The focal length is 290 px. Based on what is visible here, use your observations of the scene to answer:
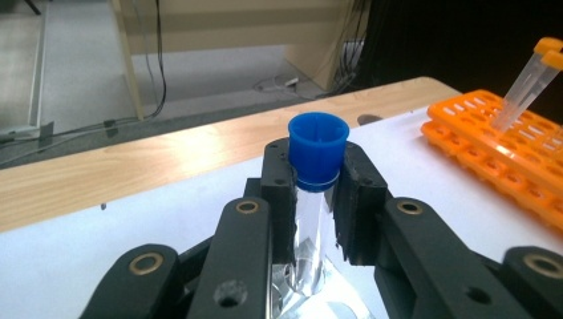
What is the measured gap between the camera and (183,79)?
5.918 feet

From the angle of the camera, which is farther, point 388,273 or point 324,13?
point 324,13

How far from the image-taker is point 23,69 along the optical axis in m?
1.726

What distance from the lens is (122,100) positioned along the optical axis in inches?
62.61

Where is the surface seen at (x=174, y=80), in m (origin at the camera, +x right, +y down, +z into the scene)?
(-0.653, -0.485, 1.777)

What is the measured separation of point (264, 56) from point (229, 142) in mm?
2035

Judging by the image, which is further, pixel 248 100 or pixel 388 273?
pixel 248 100

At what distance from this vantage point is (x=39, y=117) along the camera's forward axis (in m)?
1.392

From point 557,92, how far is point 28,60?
2654 millimetres

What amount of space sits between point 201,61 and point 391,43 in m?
1.303

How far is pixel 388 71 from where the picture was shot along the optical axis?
53.41 inches

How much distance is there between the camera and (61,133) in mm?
1306

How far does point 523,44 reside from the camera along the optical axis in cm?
90.0

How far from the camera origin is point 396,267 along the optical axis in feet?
0.233

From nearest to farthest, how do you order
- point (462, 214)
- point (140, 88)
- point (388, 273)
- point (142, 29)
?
point (388, 273) → point (462, 214) → point (142, 29) → point (140, 88)

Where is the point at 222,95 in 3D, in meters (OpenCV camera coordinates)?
(-0.342, -0.378, 1.709)

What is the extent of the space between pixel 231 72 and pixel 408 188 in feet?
5.980
